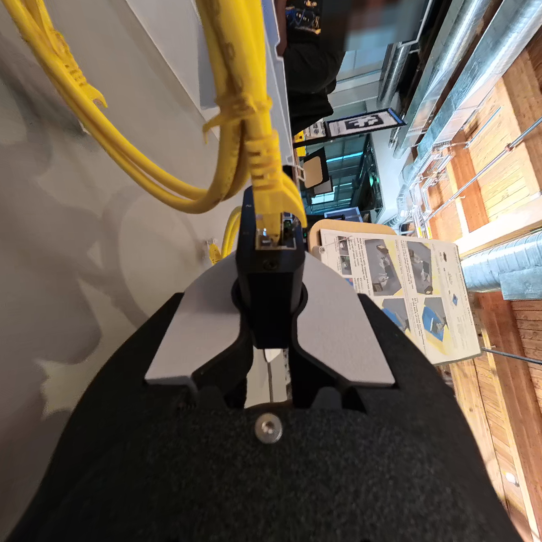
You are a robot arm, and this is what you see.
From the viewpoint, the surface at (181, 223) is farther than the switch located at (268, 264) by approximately one hundred fifty-one millimetres.
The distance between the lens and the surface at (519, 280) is two thousand eighty-six millimetres.
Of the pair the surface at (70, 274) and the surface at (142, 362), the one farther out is the surface at (70, 274).
